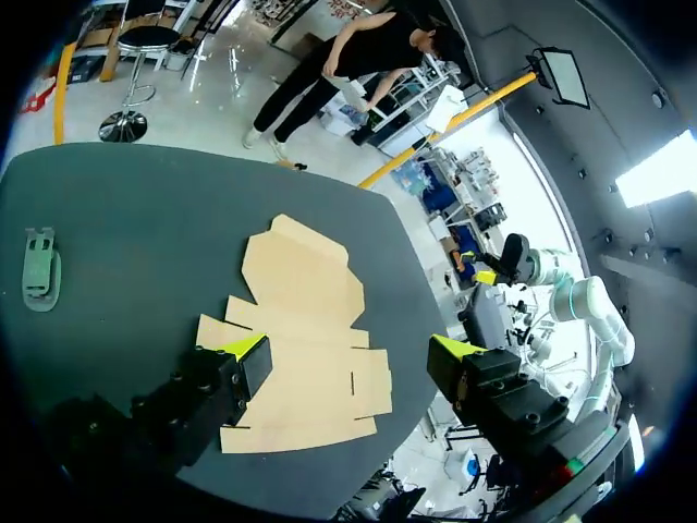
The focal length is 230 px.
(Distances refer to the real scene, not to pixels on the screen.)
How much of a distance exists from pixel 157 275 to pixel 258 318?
0.508ft

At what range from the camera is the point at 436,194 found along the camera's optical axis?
13.671ft

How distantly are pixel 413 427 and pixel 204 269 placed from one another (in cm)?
54.1

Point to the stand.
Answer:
[40,269]

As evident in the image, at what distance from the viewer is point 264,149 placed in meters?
1.640

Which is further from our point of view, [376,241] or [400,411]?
[376,241]

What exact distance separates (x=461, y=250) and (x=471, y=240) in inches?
10.85

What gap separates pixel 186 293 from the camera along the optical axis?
23.5 centimetres

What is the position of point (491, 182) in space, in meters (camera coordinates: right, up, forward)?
(2.930, 1.514, 3.952)

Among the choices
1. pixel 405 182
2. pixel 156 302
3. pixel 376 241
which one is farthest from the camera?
pixel 405 182

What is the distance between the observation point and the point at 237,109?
62.56 inches

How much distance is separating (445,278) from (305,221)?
7.206 feet

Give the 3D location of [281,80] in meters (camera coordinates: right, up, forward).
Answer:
(-0.969, 2.471, 2.440)

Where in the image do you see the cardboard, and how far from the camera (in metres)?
[310, 328], 0.355 metres

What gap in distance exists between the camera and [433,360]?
0.094 m

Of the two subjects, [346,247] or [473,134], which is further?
[473,134]

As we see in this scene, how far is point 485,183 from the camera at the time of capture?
13.241 ft

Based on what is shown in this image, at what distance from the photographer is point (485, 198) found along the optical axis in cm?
406.3

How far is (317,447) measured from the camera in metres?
0.255
